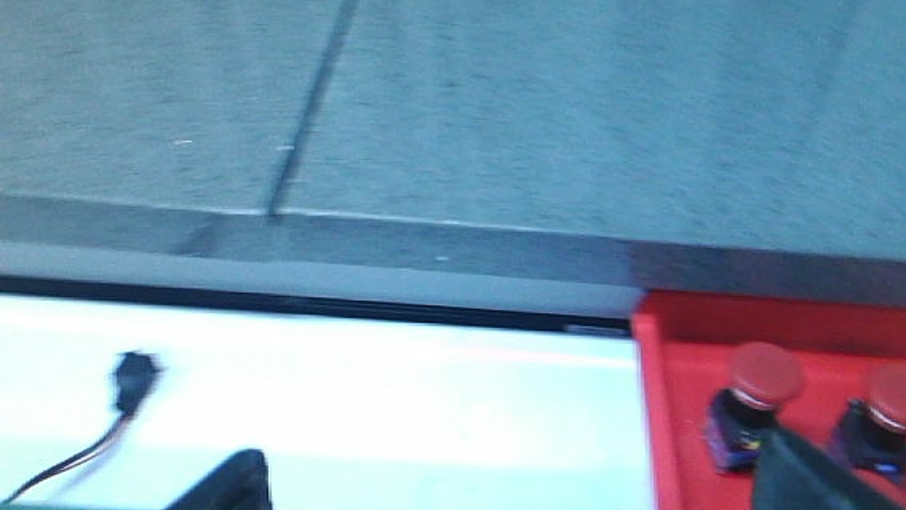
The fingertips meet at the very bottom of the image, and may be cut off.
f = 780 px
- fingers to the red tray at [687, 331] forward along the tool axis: 36.1 centimeters
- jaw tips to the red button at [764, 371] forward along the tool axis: 26.1 centimeters
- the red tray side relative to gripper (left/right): Right
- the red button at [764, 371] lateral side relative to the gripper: Right
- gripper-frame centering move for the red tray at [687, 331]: 11.0 centimeters right, then 13.2 centimeters down
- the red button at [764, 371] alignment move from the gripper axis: 12.5 centimeters right, then 11.0 centimeters down
